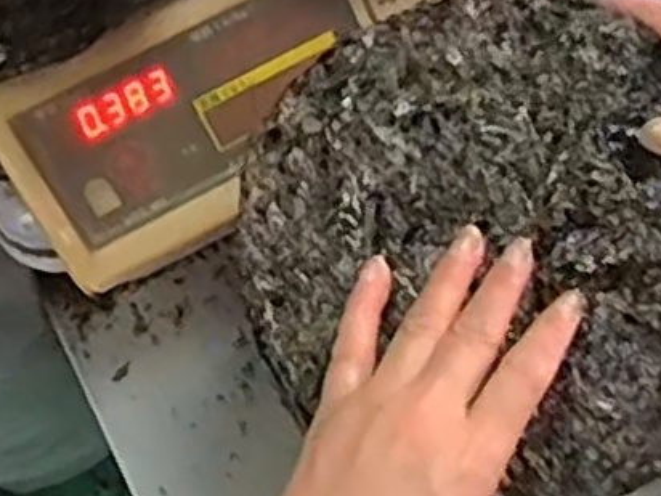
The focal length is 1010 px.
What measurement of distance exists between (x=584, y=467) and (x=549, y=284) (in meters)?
0.066

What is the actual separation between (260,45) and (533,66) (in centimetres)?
19.3

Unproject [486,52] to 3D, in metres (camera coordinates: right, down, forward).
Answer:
(0.061, -0.076, 0.388)

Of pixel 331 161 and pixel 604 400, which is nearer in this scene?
pixel 604 400

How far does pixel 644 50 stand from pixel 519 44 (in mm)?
49

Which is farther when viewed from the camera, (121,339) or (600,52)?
(121,339)

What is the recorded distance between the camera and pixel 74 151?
1.738ft

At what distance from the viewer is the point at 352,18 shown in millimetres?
542

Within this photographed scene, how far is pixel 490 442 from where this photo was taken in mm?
318

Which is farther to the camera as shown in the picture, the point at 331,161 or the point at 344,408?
the point at 331,161

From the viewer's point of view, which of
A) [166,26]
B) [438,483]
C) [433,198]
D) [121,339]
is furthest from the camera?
[121,339]

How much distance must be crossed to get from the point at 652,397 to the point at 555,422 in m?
0.036

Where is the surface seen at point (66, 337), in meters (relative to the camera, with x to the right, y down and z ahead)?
(-0.185, 0.063, 0.736)

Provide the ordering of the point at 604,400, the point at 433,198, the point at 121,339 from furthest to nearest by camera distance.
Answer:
the point at 121,339
the point at 433,198
the point at 604,400

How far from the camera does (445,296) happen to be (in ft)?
1.152

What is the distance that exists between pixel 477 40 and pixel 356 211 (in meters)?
0.082

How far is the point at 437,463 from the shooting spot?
31.2 centimetres

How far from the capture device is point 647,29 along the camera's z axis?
0.384m

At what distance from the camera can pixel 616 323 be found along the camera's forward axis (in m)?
0.354

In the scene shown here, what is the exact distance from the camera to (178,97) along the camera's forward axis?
536 mm

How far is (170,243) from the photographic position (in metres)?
0.554

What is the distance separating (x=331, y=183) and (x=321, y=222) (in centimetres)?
1.5

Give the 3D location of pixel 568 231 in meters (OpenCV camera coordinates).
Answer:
(0.089, -0.006, 0.371)
